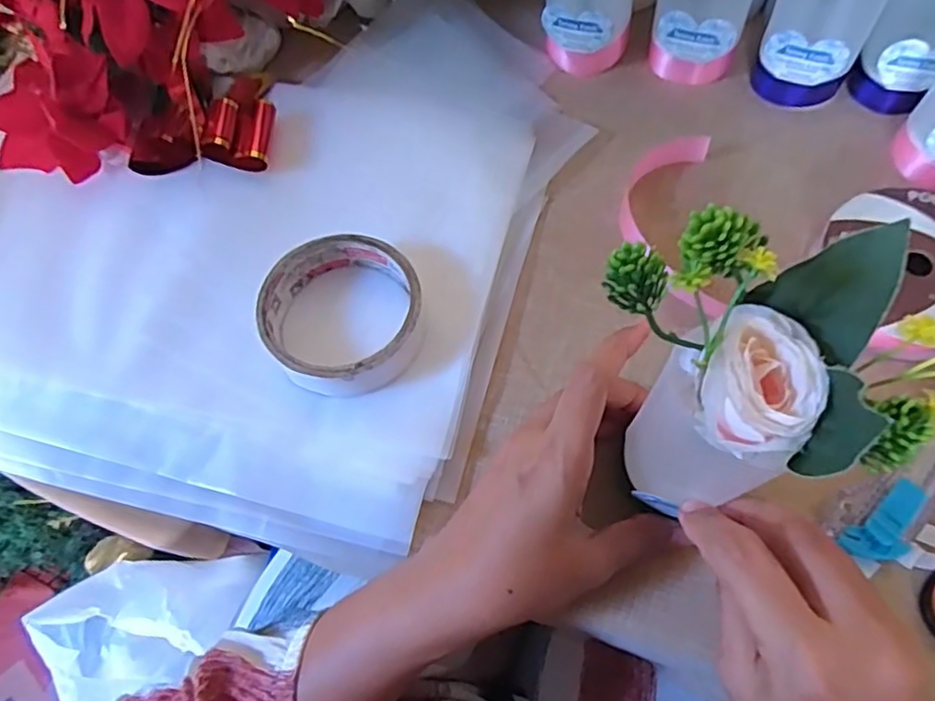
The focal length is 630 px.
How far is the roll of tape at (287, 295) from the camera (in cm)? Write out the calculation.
Opposite edges: (255, 315), (422, 315)
Physical size: about 9.0 cm
Size in the image = 422 - 255 = 167 px
Depth = focal length * physical size / size in the image = 630 * 9.0 / 167 = 34.0 cm
